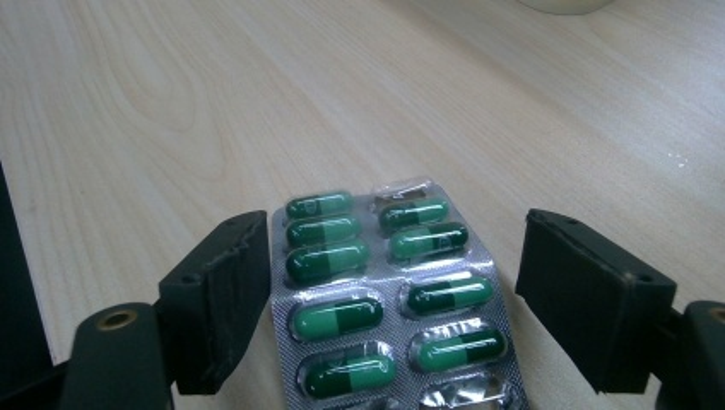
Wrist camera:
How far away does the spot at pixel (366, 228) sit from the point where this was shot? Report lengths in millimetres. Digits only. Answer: 109
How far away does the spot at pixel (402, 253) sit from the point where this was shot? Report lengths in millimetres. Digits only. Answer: 99
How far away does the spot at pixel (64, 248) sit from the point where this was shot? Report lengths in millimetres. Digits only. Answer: 120
